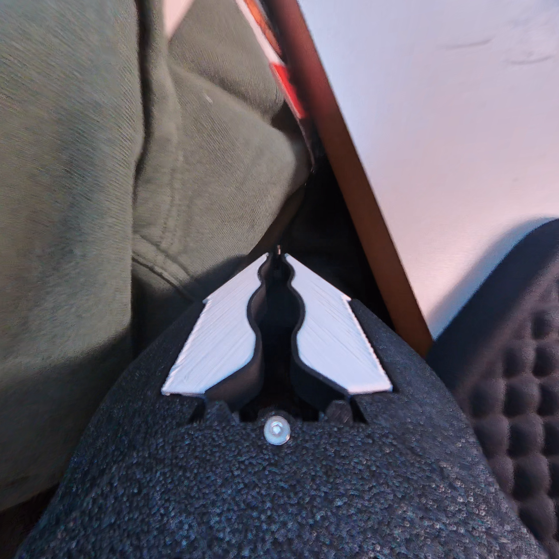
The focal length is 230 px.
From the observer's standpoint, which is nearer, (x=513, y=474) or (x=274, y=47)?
(x=513, y=474)

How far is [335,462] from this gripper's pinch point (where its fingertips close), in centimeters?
11.8

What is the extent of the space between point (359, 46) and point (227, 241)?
0.134m

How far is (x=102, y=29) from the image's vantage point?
0.065 metres

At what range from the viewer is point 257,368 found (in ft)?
0.232

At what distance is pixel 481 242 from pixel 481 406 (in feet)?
0.269

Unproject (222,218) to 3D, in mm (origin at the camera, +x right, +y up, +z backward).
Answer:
(-29, 31, -119)

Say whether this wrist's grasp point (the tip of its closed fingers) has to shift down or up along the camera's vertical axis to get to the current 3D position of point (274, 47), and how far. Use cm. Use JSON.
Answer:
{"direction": "up", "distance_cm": 13.4}

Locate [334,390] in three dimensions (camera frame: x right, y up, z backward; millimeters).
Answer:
(15, -31, -65)

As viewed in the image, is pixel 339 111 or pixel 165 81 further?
pixel 339 111

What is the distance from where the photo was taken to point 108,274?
74 millimetres

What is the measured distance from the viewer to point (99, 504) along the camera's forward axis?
41mm

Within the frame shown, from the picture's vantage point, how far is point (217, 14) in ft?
0.331

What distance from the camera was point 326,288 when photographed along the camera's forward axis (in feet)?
0.339

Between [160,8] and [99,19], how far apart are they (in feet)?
0.073

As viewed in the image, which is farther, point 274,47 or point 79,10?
point 274,47

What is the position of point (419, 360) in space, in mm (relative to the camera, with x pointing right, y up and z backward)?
(43, -25, -72)

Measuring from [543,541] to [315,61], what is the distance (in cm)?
24.7

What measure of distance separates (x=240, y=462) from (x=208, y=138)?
118 mm

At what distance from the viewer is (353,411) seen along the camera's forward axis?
0.060 meters

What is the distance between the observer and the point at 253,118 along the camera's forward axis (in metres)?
0.122

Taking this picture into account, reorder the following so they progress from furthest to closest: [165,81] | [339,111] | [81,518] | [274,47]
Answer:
[274,47] → [339,111] → [165,81] → [81,518]

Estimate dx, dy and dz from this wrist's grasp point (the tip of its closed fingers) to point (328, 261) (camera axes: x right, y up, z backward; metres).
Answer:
(0.034, -0.002, -0.009)

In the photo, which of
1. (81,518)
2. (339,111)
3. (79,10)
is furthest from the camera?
(339,111)

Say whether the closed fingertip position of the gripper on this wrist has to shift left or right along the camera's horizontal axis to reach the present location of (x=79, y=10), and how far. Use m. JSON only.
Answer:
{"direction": "left", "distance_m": 0.053}

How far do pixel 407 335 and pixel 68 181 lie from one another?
16.5cm

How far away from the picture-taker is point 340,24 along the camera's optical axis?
0.438 feet
